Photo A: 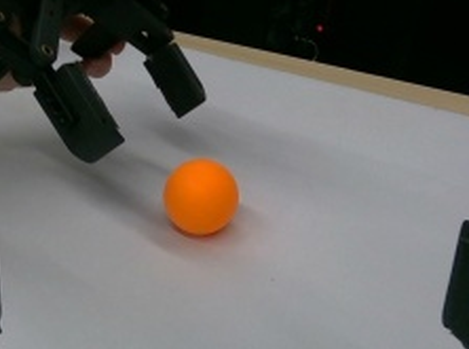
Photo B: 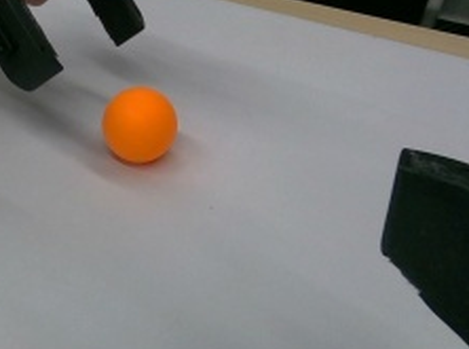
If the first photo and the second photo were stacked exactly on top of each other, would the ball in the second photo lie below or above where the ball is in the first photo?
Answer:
Above.
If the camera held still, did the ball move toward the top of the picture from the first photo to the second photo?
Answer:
Yes.
